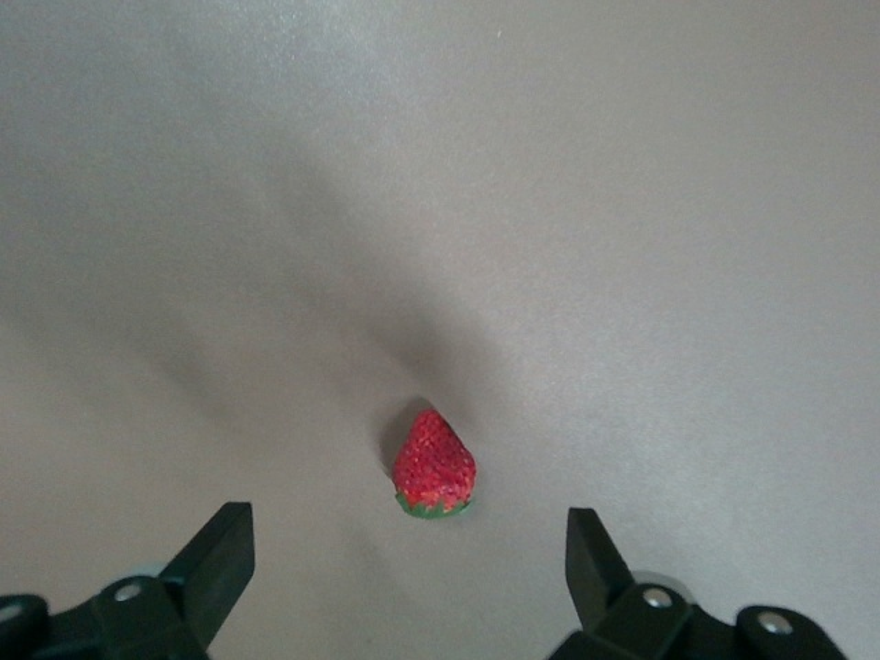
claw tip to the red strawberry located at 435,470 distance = 0.031m
